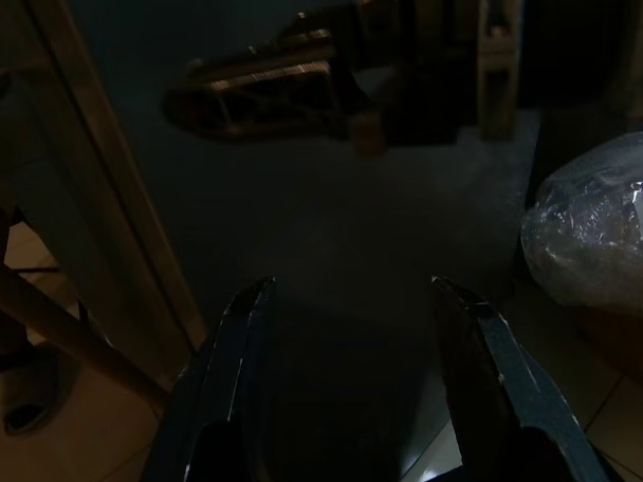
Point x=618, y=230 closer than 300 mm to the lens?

No

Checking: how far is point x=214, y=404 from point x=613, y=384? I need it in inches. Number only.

39.3

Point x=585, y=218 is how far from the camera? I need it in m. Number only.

0.612

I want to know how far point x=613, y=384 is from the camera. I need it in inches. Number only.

32.5

